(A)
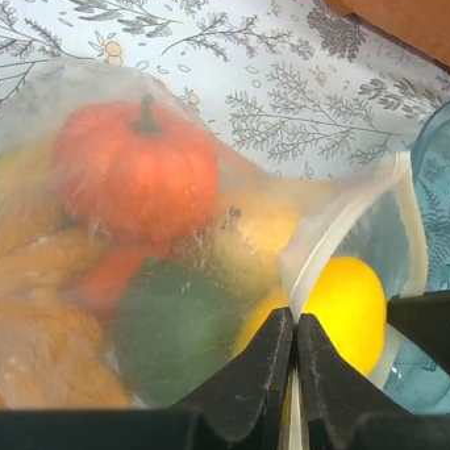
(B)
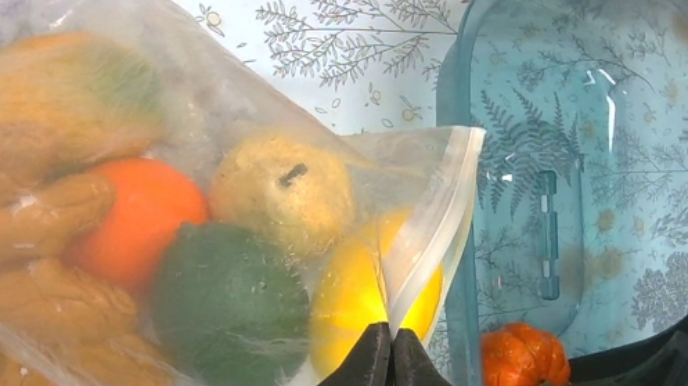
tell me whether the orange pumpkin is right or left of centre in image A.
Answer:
left
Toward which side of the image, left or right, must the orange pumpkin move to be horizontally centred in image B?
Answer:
left
